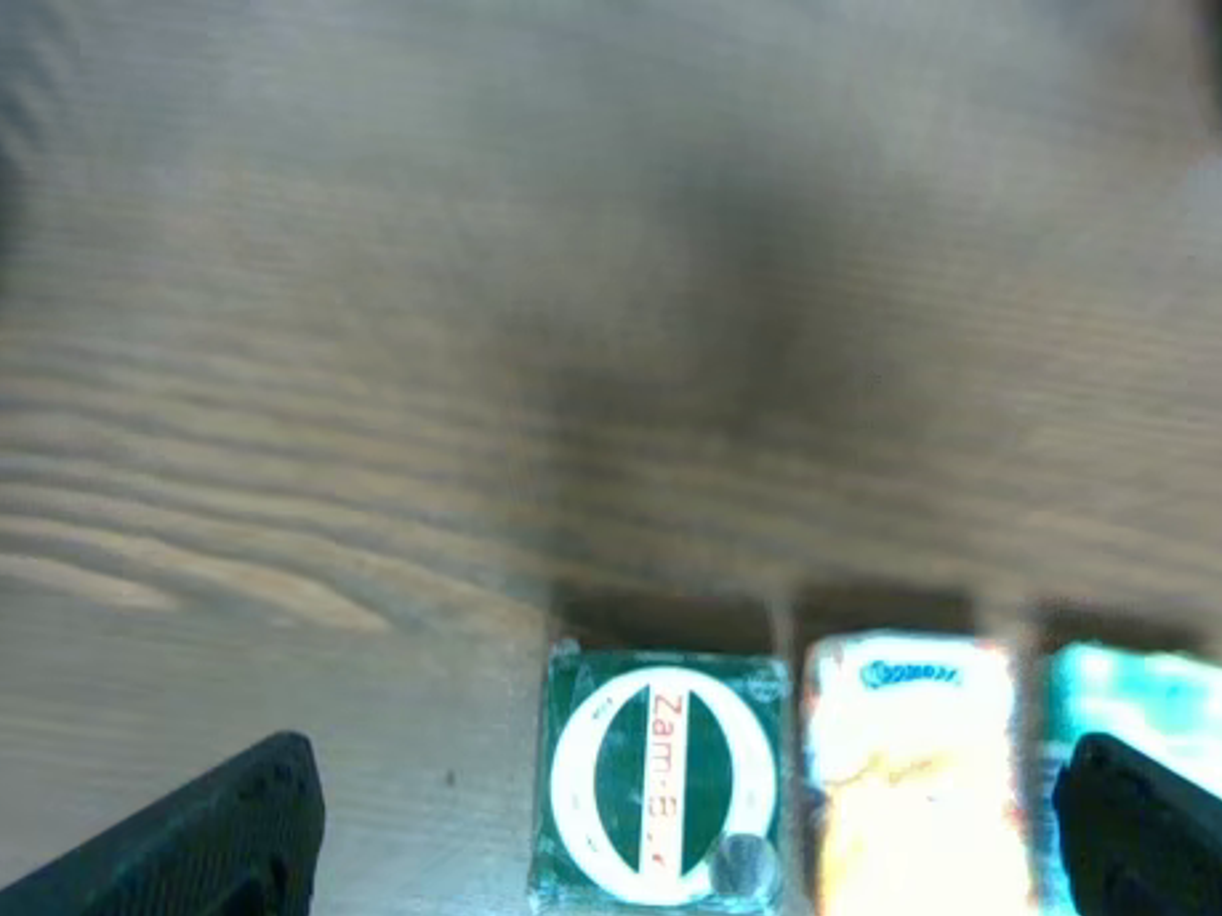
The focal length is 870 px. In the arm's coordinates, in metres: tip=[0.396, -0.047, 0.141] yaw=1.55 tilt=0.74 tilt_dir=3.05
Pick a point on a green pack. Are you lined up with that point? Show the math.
Green pack: pixel (661, 730)
Where the gripper would land, going straight down: (646, 753)
Offset right in the picture ~ 0.004 m
Offset up in the picture ~ 0.006 m
Picture right, in the arm's axes = (cos(yaw), sin(yaw)) = (cos(1.55), sin(1.55)) = (0.021, 1.000)
Picture up, in the arm's axes = (-sin(yaw), cos(yaw)) = (-1.000, 0.021)
Move = offset right * picture right + offset up * picture up = 0.004 * (0.021, 1.000) + 0.006 * (-1.000, 0.021) = (-0.006, 0.004) m
New position = tip + move = (0.396, -0.047) + (-0.006, 0.004) = (0.390, -0.043) m
Distance to move = sqrt((-0.006)**2 + 0.004**2) = 0.007 m
Lined up (within 0.02 m)? 0.007 < 0.02, so yes
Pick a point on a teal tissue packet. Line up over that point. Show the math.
Teal tissue packet: pixel (1194, 709)
Where the gripper would land, going straight down: (646, 753)
Offset right in the picture ~ 0.140 m
Offset up in the picture ~ 0.011 m
Picture right, in the arm's axes = (cos(yaw), sin(yaw)) = (cos(1.55), sin(1.55)) = (0.021, 1.000)
Picture up, in the arm's axes = (-sin(yaw), cos(yaw)) = (-1.000, 0.021)
Move = offset right * picture right + offset up * picture up = 0.140 * (0.021, 1.000) + 0.011 * (-1.000, 0.021) = (-0.008, 0.140) m
New position = tip + move = (0.396, -0.047) + (-0.008, 0.140) = (0.388, 0.093) m
Distance to move = sqrt((-0.008)**2 + 0.140**2) = 0.140 m
Already lined up (within 0.02 m)? 0.140 >= 0.02, so no
